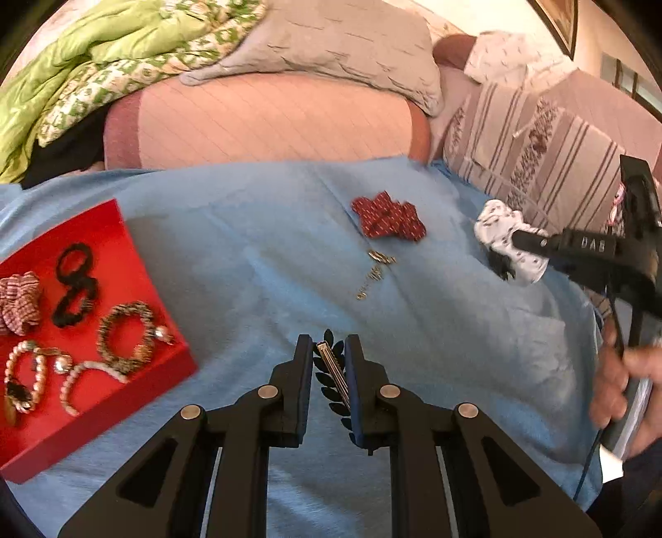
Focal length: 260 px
Depth estimate for the blue blanket at (248, 257), please.
Answer:
24.2 cm
Can you see whether point (250, 94) or the red tray at (124, 257) is farther from the camera?
Answer:
point (250, 94)
what depth is the red patterned scrunchie at (389, 217) at
Answer:
29.5 cm
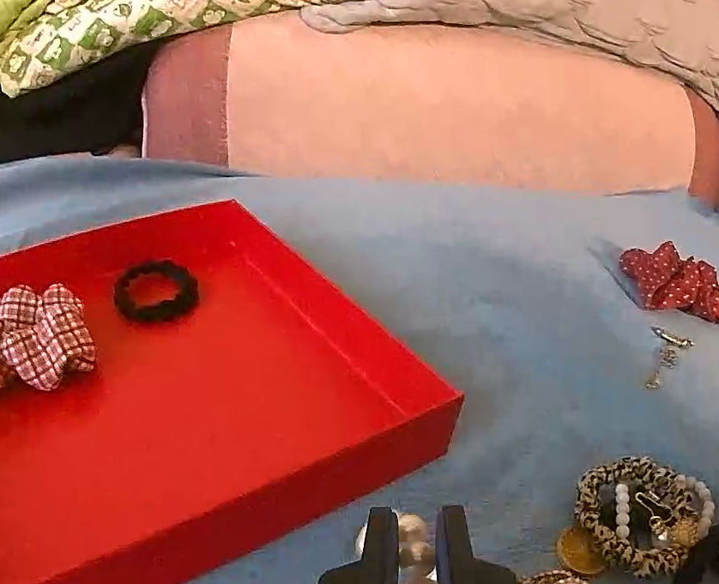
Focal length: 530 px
Depth estimate for the checked scrunchie at (23, 337), please.
Answer:
22.2 cm
Can you see whether the red tray at (165, 466) or the red dotted scrunchie at (675, 281) is farther from the camera?
Answer:
the red dotted scrunchie
what depth is point (129, 523) at
Answer:
17.6 cm
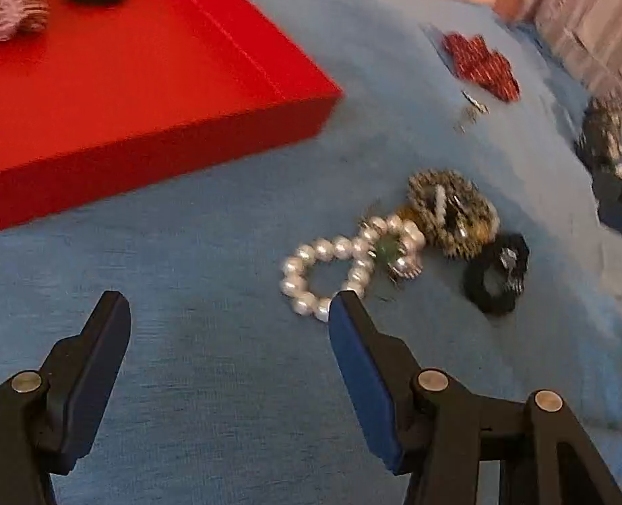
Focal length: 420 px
Depth estimate for the blue bedspread at (167, 416), please.
Answer:
12.7 cm
Can you see whether point (363, 28) or point (399, 135) is farther from the camera?
Answer:
point (363, 28)
what depth is point (6, 498) at
Answer:
4.1 cm
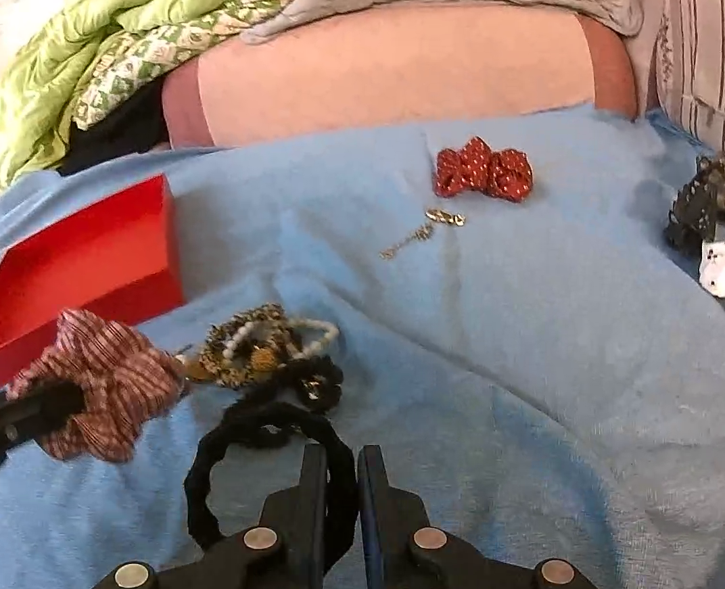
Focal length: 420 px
Depth estimate for the red dotted scrunchie at (483, 174), please.
Answer:
33.5 cm
Can you see whether point (106, 220) or point (69, 162) is farther from the camera?
Answer:
point (69, 162)
what depth is point (42, 388) at
Answer:
12.7 cm
